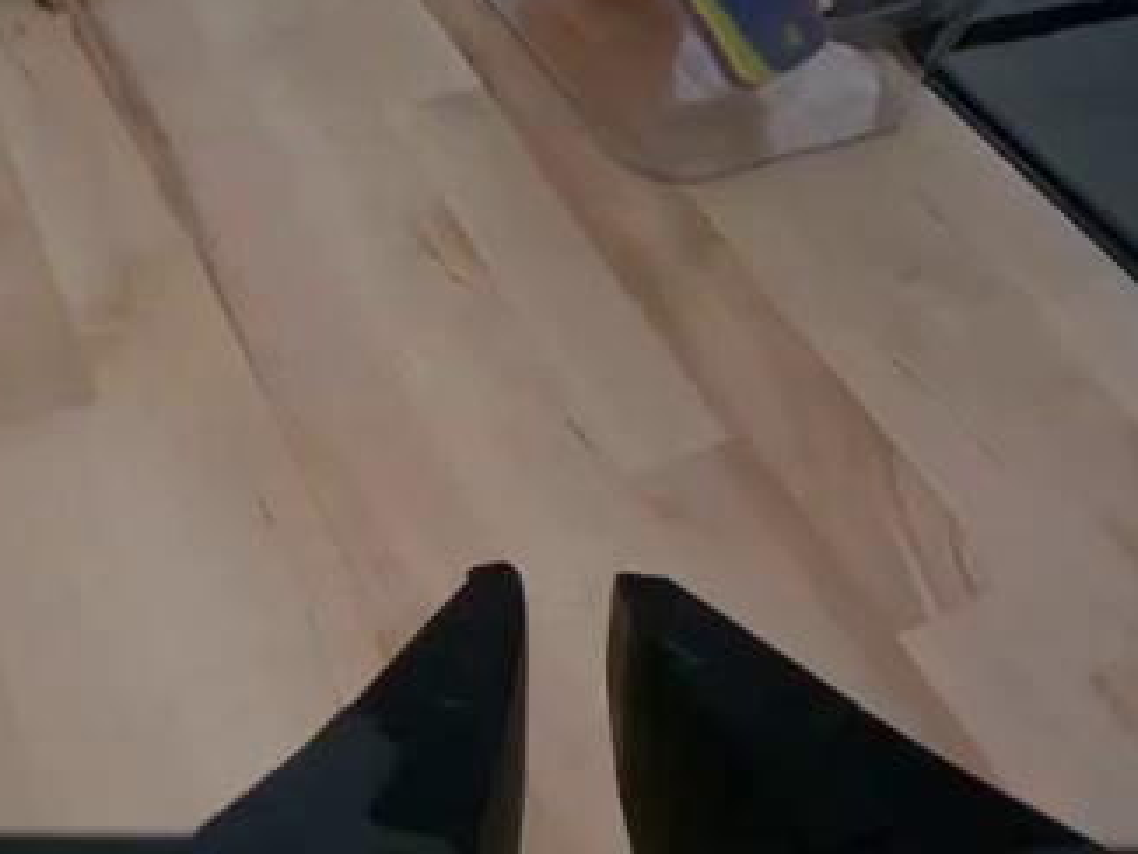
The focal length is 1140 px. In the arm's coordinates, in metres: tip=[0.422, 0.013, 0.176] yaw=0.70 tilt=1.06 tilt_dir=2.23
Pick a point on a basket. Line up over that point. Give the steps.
Basket: pixel (716, 75)
Going straight down, the gripper lands: below the image
Error right in the image: about 0.103 m
Error up in the image: about 0.375 m
Image right, in the arm's axes = (cos(yaw), sin(yaw)) = (cos(0.70), sin(0.70)) = (0.765, 0.644)
Image up, in the arm's axes = (-sin(yaw), cos(yaw)) = (-0.644, 0.765)
Move = error right * image right + error up * image up = 0.103 * (0.765, 0.644) + 0.375 * (-0.644, 0.765) = (-0.163, 0.353) m
Target = tip + move = (0.422, 0.013) + (-0.163, 0.353) = (0.259, 0.366) m
Length of the move = sqrt((-0.163)^2 + 0.353^2) = 0.389 m
Lined up already (within 0.02 m)? 0.389 >= 0.02, so no
